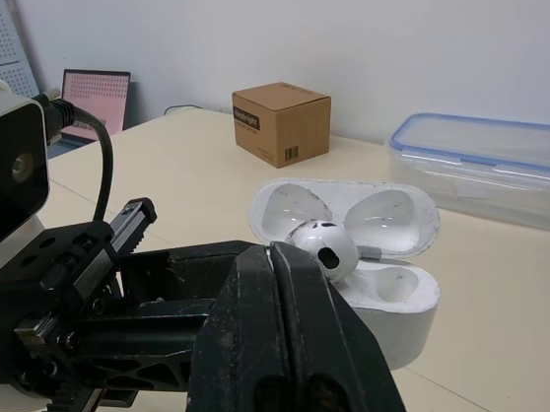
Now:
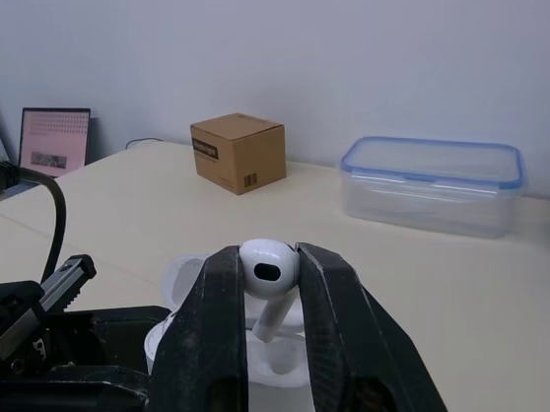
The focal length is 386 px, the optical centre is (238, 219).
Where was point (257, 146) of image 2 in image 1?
[302, 118]
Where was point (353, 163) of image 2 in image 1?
[404, 141]
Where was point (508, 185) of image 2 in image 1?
out of view
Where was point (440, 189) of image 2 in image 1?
[501, 174]
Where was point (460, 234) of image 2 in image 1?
[519, 224]
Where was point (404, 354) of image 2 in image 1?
on the gripper
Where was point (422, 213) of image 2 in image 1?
[477, 199]
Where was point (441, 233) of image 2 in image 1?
[496, 221]
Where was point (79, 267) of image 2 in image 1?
moved
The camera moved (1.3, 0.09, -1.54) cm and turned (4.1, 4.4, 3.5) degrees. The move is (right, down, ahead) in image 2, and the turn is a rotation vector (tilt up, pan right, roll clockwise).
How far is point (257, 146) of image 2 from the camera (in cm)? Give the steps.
In image 1: (302, 118)
Lens distortion: small
Corrected for the turn = (302, 118) rotated by (-4.1, -4.4, -3.5) degrees = (266, 145)
Disparity in x = 266 - 257 = 9 px, too small to triangulate
Depth by eye ≈ 65.7 cm
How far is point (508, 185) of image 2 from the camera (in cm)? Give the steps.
In image 1: out of view, so can't triangulate
Depth by eye ≈ 44.2 cm
